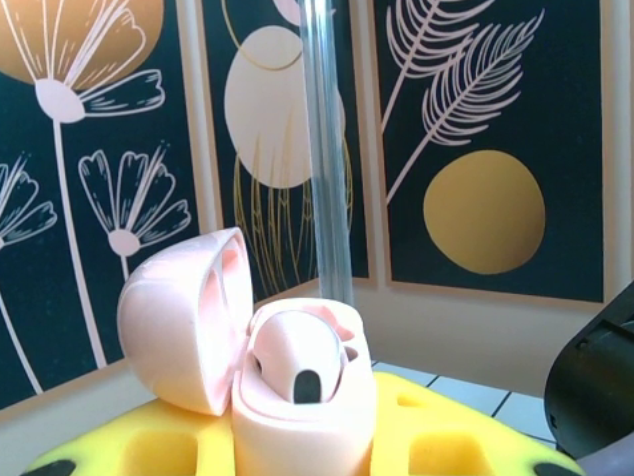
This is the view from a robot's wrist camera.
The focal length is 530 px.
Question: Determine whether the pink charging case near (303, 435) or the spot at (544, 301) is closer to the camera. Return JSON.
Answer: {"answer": "pink charging case near (303, 435)"}

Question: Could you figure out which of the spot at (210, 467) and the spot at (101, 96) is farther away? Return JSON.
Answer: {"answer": "spot at (101, 96)"}

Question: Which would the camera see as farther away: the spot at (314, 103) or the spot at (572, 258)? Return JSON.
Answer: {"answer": "spot at (314, 103)"}

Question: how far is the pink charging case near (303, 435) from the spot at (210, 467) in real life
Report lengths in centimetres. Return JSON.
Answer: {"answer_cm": 1.2}

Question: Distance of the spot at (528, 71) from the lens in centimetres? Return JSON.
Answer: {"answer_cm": 69.0}

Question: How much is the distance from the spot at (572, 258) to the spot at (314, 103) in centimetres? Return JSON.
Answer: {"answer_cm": 45.3}

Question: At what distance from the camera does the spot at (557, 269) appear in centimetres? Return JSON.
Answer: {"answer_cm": 71.9}

